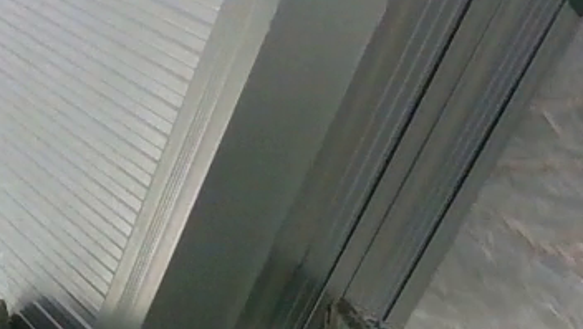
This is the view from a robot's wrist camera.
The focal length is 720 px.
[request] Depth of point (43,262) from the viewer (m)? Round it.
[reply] 0.14
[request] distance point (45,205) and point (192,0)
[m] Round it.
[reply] 0.05
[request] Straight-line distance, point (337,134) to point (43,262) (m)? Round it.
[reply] 0.07
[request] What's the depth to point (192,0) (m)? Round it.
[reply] 0.13
